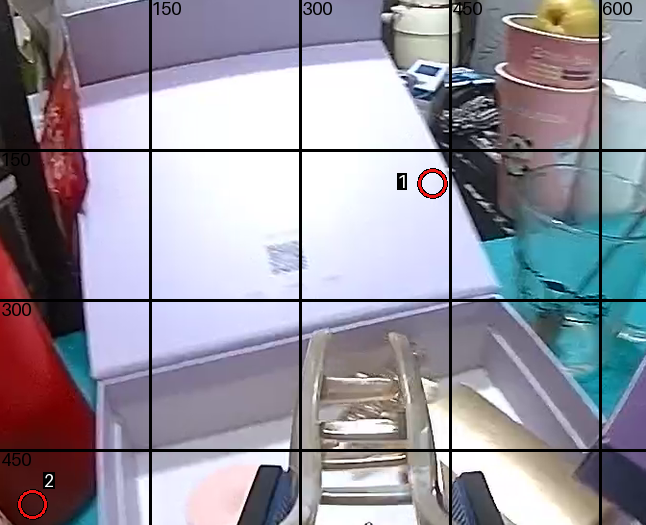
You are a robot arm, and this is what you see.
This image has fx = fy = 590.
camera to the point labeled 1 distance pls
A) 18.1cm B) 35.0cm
B
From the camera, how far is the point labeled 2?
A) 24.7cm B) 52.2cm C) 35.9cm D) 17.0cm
A
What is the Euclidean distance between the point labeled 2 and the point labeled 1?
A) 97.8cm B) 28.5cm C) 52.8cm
B
